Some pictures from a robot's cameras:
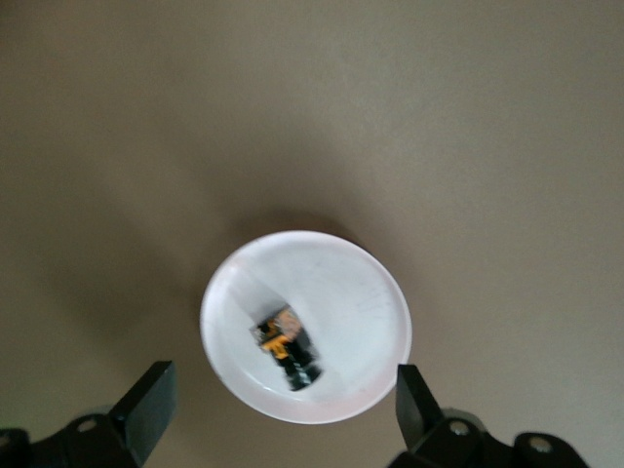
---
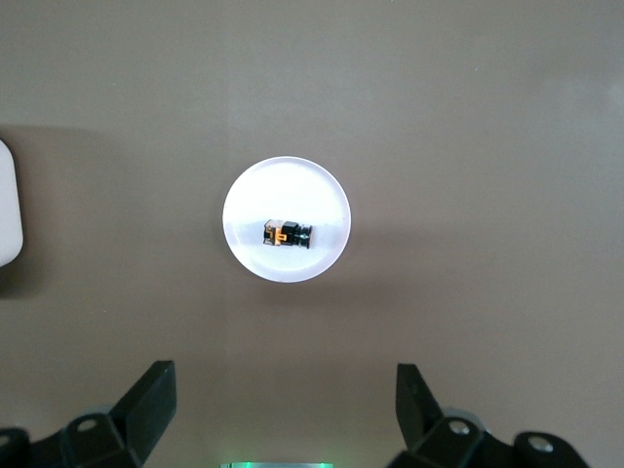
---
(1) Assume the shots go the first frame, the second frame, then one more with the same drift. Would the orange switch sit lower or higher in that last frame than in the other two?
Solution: Higher
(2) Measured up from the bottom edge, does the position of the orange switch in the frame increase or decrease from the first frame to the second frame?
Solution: Increase
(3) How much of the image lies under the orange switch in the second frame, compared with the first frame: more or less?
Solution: More
